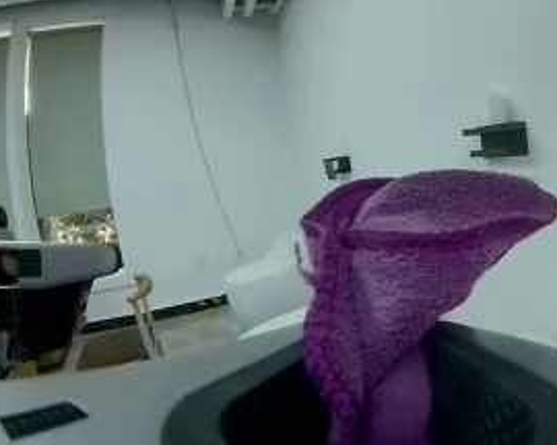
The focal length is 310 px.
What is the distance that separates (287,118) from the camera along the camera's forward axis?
2658 mm

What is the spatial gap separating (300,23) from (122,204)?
1.948m

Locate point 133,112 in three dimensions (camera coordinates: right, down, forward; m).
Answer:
(-1.206, -0.835, 2.479)

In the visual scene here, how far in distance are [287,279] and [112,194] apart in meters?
1.564

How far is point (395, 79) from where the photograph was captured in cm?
113.7

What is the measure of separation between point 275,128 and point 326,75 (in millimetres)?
1000

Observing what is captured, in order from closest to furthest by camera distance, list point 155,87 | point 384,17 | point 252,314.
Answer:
point 384,17 → point 252,314 → point 155,87

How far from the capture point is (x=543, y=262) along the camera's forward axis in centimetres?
65.9

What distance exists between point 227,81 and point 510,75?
2.375m

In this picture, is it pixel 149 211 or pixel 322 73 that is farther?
pixel 149 211

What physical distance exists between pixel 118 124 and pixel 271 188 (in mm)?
1350

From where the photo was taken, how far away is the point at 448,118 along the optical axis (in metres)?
0.900

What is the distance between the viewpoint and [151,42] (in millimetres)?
2423

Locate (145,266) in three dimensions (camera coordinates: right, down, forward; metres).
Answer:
(-1.088, 0.368, 2.653)

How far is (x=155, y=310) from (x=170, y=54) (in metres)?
2.089

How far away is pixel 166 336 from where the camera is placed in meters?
2.475

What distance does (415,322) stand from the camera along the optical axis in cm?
8.7

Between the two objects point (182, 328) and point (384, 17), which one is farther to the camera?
point (182, 328)

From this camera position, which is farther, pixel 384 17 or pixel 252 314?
pixel 252 314

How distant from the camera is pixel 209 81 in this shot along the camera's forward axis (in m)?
2.558

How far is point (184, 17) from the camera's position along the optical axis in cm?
243.3

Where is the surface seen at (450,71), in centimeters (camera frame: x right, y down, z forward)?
(54.1, -49.8, 83.2)

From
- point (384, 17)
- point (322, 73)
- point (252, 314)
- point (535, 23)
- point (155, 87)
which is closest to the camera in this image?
point (535, 23)
